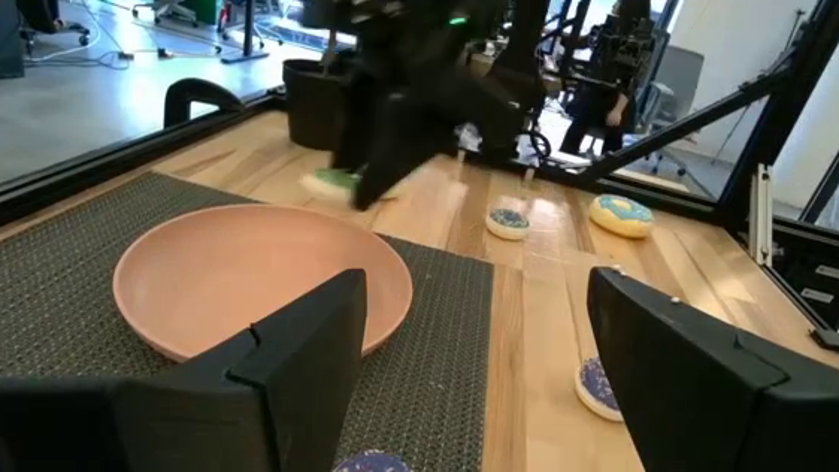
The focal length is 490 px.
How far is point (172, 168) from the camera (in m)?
0.504
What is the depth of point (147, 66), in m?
3.874
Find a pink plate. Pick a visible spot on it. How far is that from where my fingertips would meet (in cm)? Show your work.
Where the fingertips would meet: pixel (482, 293), depth ≈ 11.0 cm
Pink plate: pixel (242, 286), depth ≈ 34.8 cm
Ahead = object depth − fingertip depth = 34.8 − 11.0 = 23.8 cm
Right of the fingertips ≈ -15.1 cm
Down from the fingertips ≈ 3.7 cm
Total distance = √(ahead² + right² + down²) = √(23.8² + (-15.1)² + 3.7²) = 28.4 cm
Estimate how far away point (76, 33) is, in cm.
379.0
